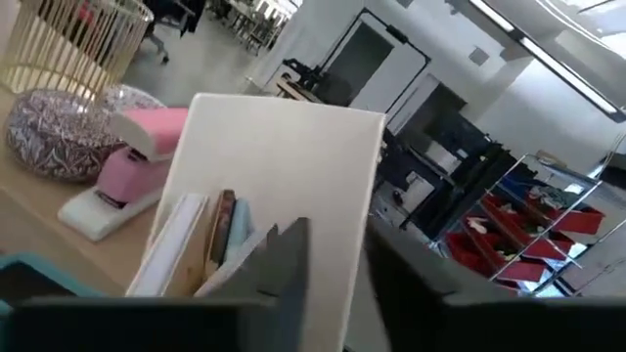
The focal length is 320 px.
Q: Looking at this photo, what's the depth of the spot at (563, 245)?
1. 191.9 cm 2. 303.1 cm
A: 2.
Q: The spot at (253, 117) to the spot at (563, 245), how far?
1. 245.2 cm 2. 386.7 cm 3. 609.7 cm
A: 2.
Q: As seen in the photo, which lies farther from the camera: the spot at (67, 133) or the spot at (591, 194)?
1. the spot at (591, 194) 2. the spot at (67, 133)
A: 1.
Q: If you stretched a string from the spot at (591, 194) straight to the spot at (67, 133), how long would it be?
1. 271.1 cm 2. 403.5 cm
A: 2.
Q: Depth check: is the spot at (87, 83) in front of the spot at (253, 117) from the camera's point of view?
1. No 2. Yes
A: 1.
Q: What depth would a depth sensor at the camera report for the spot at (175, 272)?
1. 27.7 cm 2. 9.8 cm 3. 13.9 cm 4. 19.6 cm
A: 2.
